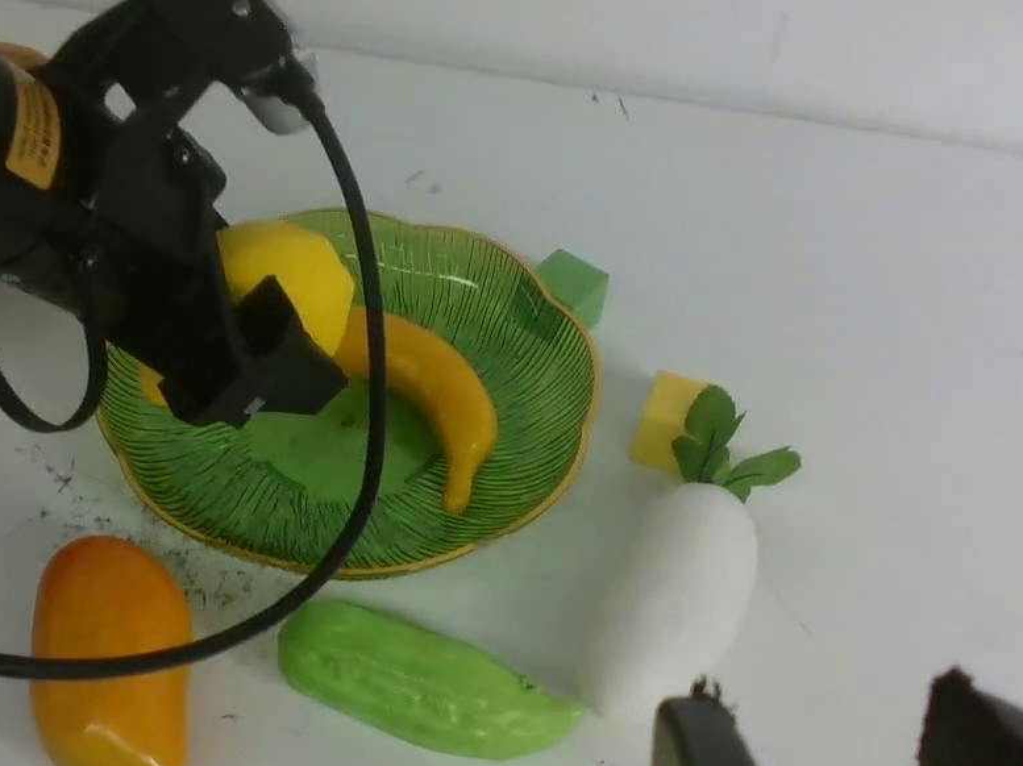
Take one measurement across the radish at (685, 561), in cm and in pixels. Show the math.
Real span ≈ 5.3 cm
Endpoints: (634, 539), (751, 590)
Span in the image = √((751 − 634)² + (590 − 539)²) = 128 px
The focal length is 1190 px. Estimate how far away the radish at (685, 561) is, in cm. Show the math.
Distance from the camera = focal length × real span / span in the image = 1190 × 5.3 / 128 = 49.3 cm
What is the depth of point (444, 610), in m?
0.55
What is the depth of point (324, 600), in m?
0.51
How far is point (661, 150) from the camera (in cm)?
76.6
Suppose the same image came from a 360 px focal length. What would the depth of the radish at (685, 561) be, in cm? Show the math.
Distance from the camera = focal length × real span / span in the image = 360 × 5.3 / 128 = 14.9 cm
